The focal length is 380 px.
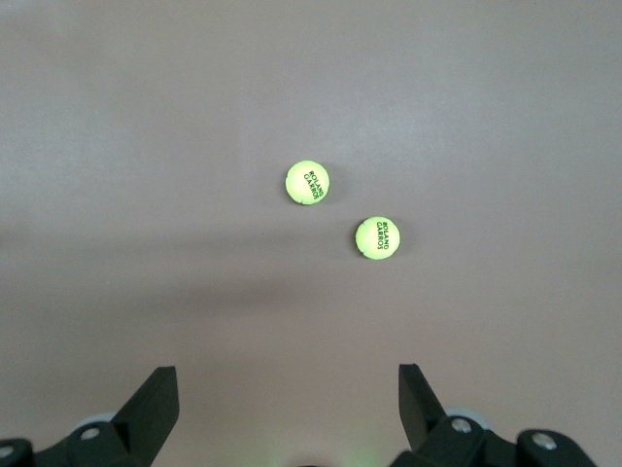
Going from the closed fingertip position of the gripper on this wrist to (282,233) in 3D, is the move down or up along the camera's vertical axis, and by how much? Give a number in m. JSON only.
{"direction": "up", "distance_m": 0.063}

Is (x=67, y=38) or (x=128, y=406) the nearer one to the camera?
(x=128, y=406)

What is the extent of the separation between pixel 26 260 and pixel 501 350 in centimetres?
86.2

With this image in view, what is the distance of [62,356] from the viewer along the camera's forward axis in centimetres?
69.1

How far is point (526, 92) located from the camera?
59.8 centimetres

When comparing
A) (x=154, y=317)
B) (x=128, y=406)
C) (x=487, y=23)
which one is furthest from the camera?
(x=154, y=317)

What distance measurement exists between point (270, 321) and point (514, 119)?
0.532 m

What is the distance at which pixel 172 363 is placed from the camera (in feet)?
2.257

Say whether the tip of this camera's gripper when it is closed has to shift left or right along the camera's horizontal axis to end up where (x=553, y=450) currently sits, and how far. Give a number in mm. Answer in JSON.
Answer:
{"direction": "right", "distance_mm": 70}

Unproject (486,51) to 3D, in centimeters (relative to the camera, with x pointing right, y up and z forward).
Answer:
(27.4, 29.1, 58.9)

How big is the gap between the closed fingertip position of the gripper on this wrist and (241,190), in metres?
0.501

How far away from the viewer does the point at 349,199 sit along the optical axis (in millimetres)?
633

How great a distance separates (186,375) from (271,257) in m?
0.276

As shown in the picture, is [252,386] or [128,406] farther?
[252,386]

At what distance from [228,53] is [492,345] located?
672mm

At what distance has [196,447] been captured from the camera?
0.716m

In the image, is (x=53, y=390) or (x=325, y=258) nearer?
(x=325, y=258)

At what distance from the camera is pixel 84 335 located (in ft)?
2.242

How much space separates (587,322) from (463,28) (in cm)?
54.4

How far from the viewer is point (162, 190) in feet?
2.089

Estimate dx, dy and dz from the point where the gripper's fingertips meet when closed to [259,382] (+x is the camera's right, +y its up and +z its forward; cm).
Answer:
(-8.9, -21.2, 52.7)

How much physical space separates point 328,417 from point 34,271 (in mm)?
594

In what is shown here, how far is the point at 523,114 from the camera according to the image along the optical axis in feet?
1.980

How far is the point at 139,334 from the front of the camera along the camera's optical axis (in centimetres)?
68.1

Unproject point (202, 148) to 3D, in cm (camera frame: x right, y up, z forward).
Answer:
(-18.4, 14.4, 62.4)

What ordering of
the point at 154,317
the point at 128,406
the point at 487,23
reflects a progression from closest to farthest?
the point at 128,406
the point at 487,23
the point at 154,317

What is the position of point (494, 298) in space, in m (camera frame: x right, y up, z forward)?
(0.316, -0.110, 0.655)
